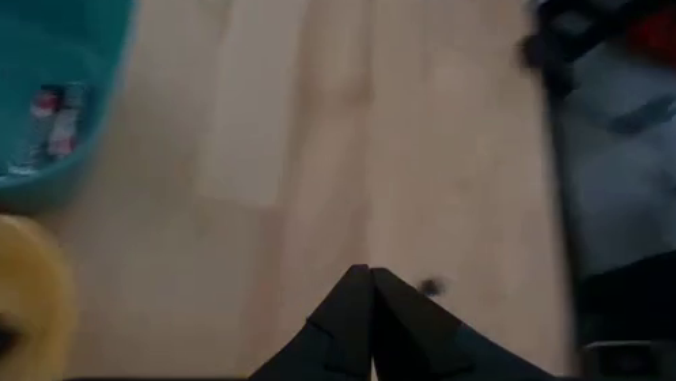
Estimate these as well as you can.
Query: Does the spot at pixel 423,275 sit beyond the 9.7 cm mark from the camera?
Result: Yes.
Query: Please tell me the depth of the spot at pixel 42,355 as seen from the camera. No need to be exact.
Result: Approx. 15 cm.
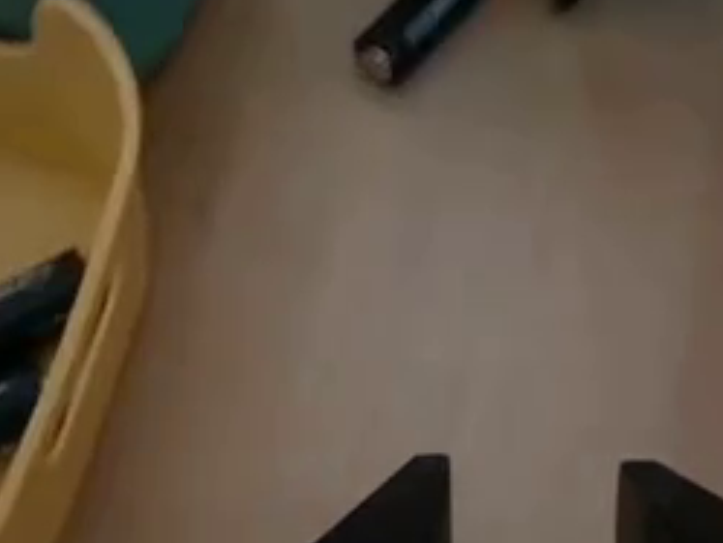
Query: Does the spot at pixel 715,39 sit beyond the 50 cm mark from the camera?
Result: No.
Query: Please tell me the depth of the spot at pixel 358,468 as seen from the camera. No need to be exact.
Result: Approx. 18 cm.
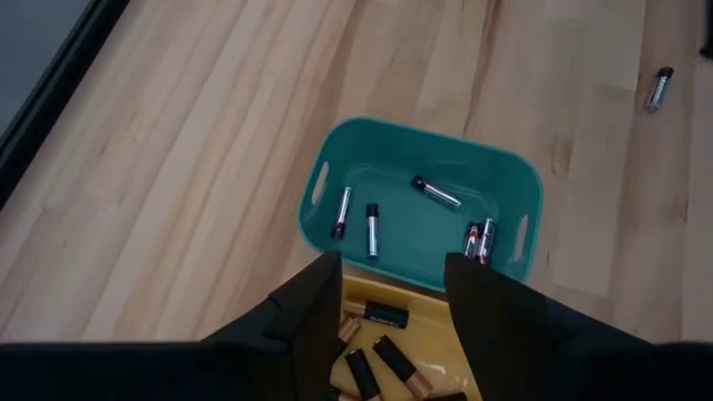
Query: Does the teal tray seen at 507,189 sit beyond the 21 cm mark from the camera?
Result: Yes.
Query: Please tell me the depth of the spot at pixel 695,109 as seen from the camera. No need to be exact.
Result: Approx. 31 cm.
